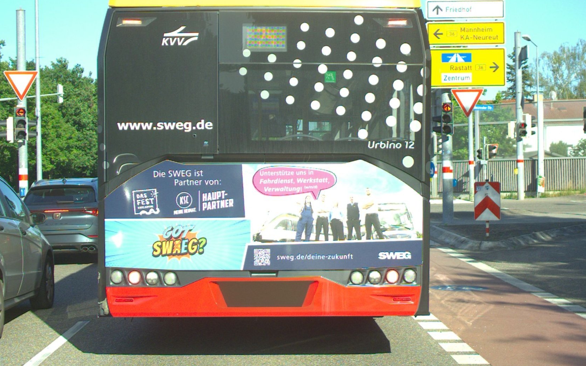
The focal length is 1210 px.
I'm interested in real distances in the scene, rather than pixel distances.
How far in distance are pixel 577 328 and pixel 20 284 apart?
538 centimetres

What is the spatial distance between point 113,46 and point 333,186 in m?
1.95

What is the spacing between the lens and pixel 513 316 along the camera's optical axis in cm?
1254

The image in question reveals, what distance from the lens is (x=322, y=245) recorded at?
9062 mm

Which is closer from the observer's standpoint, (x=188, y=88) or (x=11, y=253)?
(x=188, y=88)

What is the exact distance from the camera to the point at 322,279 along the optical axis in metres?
9.08

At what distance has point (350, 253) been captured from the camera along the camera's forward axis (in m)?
9.08

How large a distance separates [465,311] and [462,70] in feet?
59.8

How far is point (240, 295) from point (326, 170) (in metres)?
1.15

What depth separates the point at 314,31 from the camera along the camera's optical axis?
901 centimetres

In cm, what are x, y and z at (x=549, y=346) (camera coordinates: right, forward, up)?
(224, 1053, -142)

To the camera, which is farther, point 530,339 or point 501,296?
point 501,296

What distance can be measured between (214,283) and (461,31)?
2259 cm

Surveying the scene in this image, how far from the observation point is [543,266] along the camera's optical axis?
19.0 meters

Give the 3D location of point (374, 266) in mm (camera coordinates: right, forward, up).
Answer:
(610, 9050, -621)

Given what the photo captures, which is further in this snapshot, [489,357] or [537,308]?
[537,308]

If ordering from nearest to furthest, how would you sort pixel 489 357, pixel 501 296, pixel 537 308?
1. pixel 489 357
2. pixel 537 308
3. pixel 501 296

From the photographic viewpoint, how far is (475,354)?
10.1 meters

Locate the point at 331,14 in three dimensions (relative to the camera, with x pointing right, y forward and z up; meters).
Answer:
(0.29, 9.03, 1.25)

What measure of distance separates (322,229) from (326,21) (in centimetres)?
155

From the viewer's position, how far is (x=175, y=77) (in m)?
9.03

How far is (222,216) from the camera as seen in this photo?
9061 mm

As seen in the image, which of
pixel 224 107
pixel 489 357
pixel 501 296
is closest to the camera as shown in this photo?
pixel 224 107
